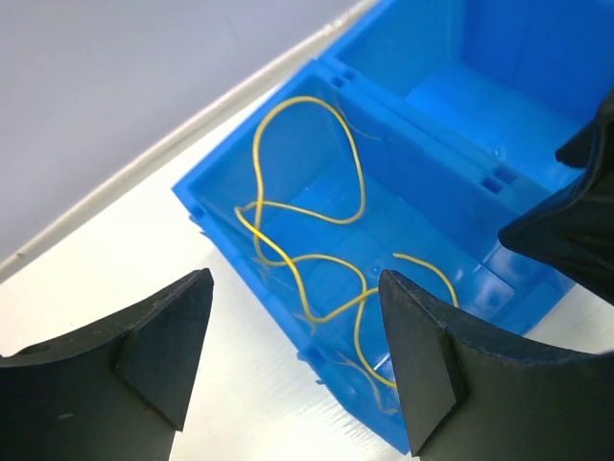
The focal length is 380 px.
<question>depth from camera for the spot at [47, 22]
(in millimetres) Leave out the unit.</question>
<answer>333</answer>
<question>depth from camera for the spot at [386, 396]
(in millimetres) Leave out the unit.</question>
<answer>270</answer>
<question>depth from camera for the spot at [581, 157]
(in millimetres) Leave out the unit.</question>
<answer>213</answer>
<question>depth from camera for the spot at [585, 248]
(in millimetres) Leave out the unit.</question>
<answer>160</answer>
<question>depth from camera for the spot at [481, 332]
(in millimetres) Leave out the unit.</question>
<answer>83</answer>
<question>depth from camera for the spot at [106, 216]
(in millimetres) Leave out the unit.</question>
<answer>453</answer>
